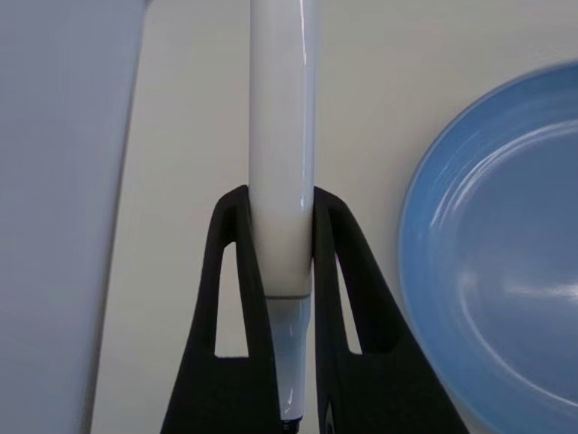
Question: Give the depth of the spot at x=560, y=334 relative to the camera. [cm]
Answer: about 25.6 cm

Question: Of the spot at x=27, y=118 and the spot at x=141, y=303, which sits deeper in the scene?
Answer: the spot at x=141, y=303

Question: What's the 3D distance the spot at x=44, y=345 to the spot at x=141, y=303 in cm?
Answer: about 6.5 cm

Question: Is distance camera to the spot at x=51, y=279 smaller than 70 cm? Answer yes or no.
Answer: yes

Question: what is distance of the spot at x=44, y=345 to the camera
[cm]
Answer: about 26.9 cm

